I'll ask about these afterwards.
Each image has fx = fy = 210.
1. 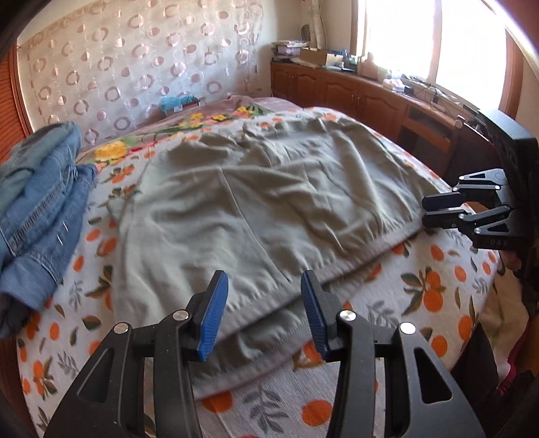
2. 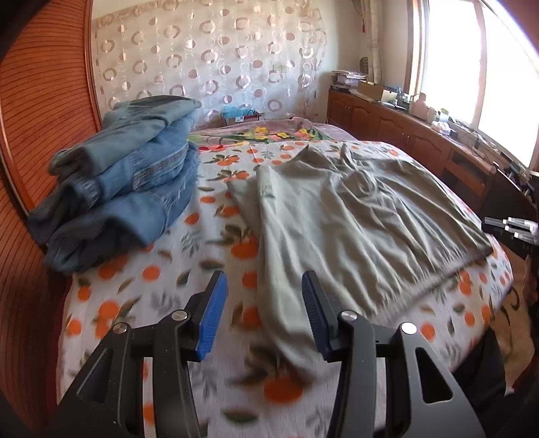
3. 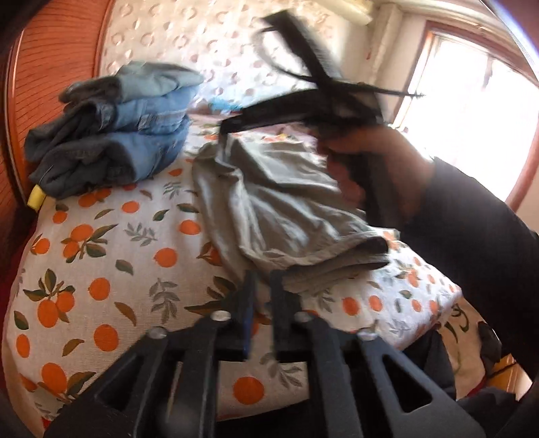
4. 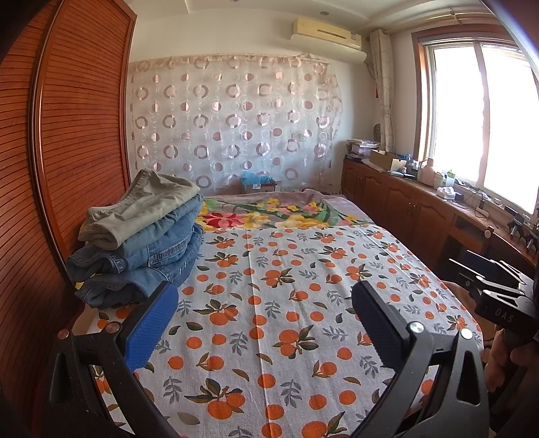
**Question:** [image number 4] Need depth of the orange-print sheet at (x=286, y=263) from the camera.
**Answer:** It's about 41.6 centimetres away.

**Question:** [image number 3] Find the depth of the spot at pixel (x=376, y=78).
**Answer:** Estimated at 163.0 centimetres.

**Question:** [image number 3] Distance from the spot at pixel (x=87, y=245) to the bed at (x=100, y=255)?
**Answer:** Around 2.3 centimetres, point to point.

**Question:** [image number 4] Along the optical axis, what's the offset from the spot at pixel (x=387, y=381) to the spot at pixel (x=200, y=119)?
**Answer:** The spot at pixel (x=200, y=119) is farther by 165.0 centimetres.

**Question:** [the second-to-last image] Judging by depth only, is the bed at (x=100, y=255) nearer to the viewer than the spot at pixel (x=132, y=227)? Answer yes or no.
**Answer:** Yes

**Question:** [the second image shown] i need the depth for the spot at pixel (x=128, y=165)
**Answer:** 16.0 centimetres.

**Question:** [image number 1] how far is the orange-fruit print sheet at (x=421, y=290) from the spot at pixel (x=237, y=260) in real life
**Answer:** Straight line: 17.0 centimetres.

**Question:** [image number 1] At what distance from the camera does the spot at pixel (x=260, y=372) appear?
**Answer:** Close to 11.3 centimetres.

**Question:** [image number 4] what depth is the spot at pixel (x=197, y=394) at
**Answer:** It's about 17.2 centimetres away.

